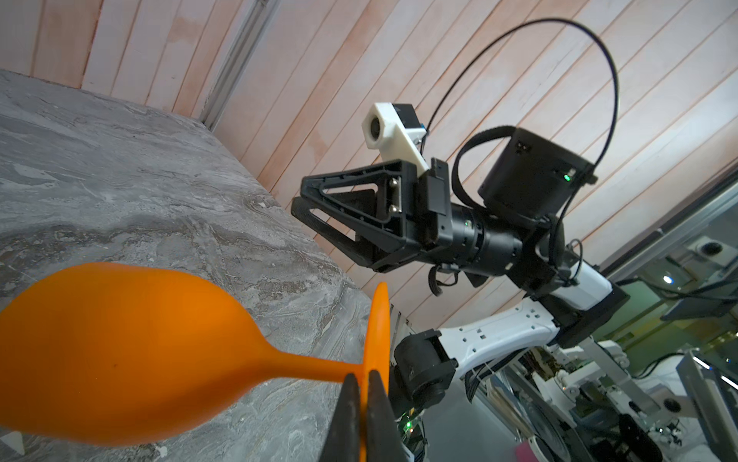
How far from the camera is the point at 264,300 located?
0.43 metres

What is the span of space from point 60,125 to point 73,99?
97 mm

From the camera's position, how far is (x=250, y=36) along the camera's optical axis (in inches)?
26.07

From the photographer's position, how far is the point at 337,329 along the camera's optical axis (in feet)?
1.67

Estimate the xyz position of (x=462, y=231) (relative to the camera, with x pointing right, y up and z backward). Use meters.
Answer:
(0.082, 0.004, -0.213)

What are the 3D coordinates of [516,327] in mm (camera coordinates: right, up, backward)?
(254, -139, -425)

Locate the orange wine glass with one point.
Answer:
(119,351)

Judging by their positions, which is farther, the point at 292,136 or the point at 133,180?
the point at 292,136

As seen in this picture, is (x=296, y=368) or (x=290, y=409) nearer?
(x=296, y=368)

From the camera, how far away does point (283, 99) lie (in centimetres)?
69.8

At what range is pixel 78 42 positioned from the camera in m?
0.45

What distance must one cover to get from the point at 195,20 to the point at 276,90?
202 millimetres

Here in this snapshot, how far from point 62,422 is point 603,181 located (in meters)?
0.81

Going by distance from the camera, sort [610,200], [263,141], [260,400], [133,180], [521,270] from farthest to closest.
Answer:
[263,141], [610,200], [133,180], [260,400], [521,270]

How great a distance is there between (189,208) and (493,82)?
68.1 cm

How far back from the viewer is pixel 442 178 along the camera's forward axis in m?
0.20

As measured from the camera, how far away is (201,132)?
66.7 centimetres

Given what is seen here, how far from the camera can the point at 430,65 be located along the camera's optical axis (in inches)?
23.99
